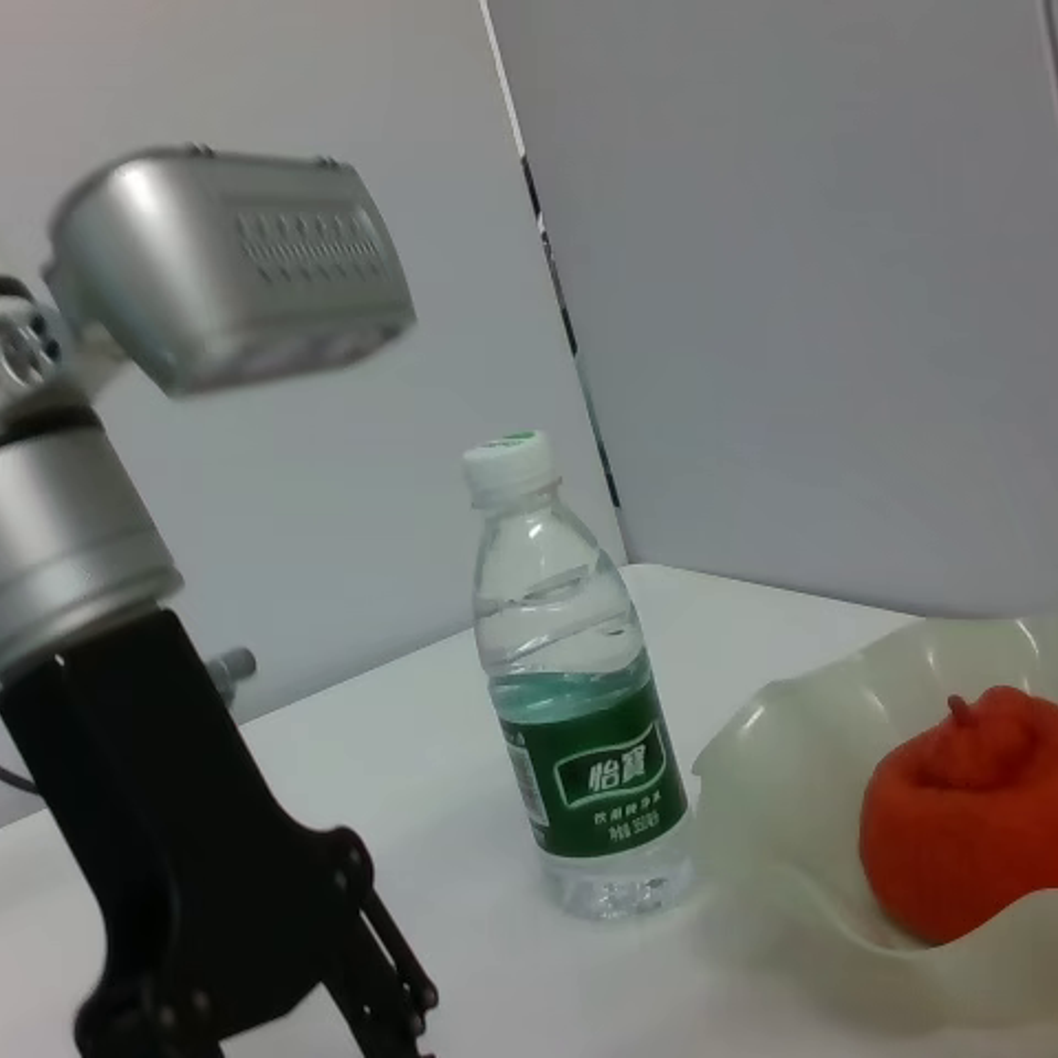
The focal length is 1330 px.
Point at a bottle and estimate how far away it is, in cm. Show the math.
Position in the image: (578, 730)
Edge pixels: (505, 438), (632, 911)
Size in the image = sqrt((632 - 505)^2 + (911 - 438)^2) = 490 px
Real size: about 17.9 cm
Depth = focal length * real size / size in the image = 1330 * 17.9 / 490 = 48.6 cm
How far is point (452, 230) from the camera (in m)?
0.87
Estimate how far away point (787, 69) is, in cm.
64.3
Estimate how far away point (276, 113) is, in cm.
81.9
